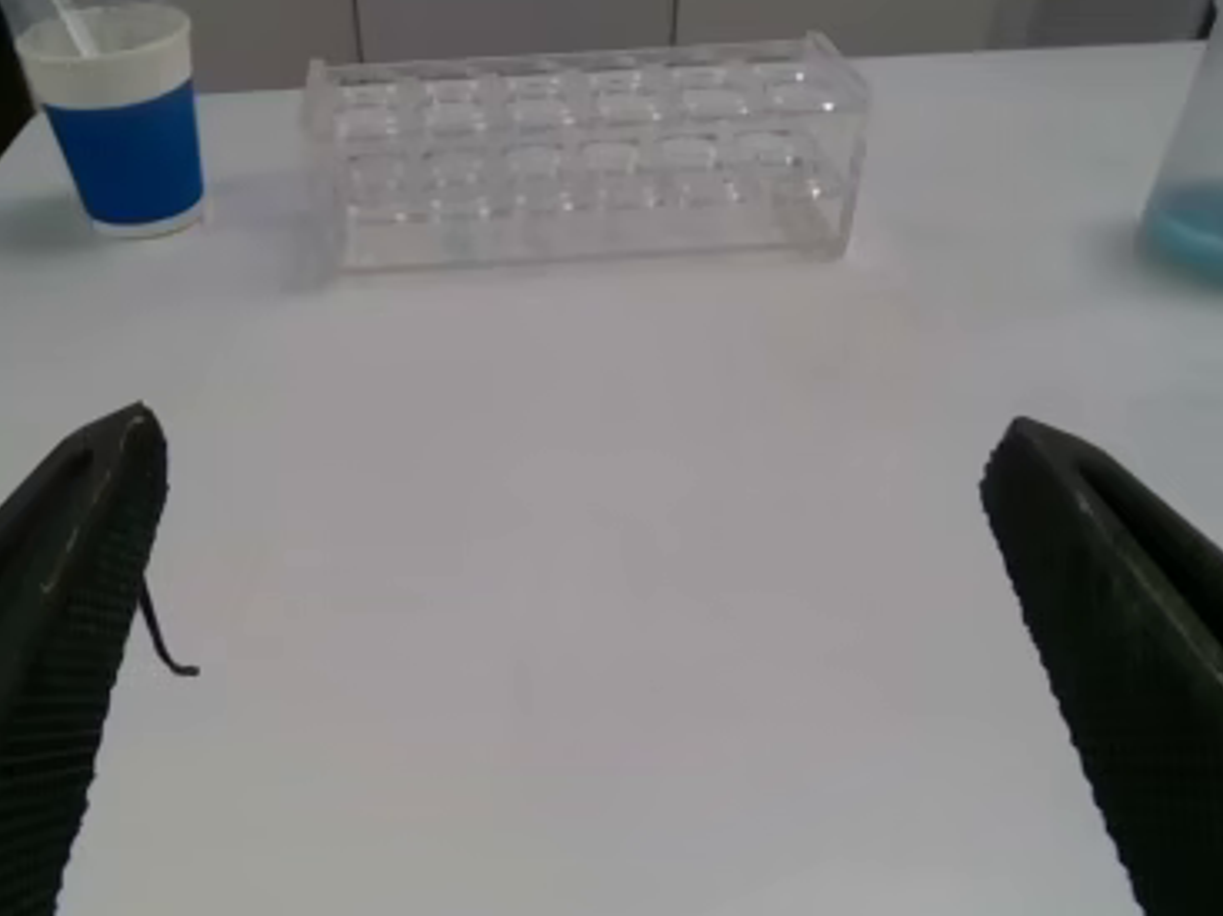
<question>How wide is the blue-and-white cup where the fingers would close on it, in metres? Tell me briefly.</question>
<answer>In reality, the blue-and-white cup is 0.06 metres wide.</answer>
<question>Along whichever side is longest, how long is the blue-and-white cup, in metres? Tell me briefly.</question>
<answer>The longest measurement of the blue-and-white cup is around 0.11 metres.</answer>
